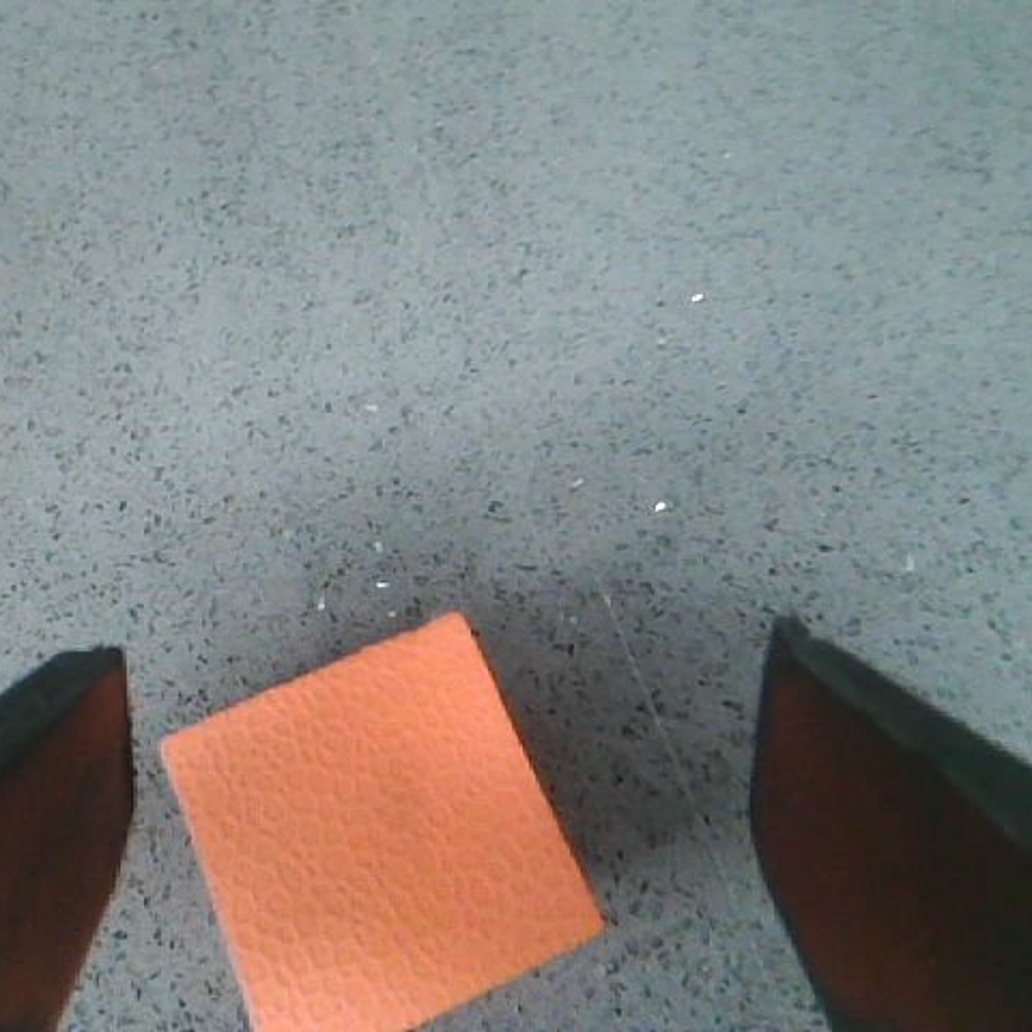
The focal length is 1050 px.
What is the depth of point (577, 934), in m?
0.175
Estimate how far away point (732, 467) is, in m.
0.277
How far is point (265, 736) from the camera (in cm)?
18.7
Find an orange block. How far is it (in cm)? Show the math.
Pixel: (390, 869)
Edge pixels: (218, 912), (532, 773)
Span in pixels = √((532 - 218)² + (912 - 773)²) = 343 px
Actual span ≈ 5.7 cm
Distance from the camera = focal length · actual span / span in pixels = 1050 · 5.7 / 343 = 17.4 cm
